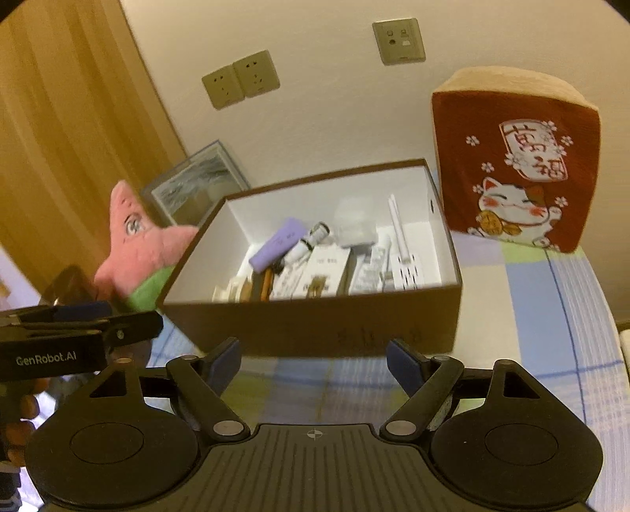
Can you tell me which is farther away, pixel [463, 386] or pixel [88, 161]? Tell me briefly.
Pixel [88, 161], by depth.
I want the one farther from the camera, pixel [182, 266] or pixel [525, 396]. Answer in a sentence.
It's pixel [182, 266].
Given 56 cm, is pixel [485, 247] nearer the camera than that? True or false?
True.
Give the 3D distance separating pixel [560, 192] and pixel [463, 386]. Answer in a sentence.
It's about 35.6 cm.
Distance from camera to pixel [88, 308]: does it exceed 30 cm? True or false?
False.
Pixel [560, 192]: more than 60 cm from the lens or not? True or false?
False.
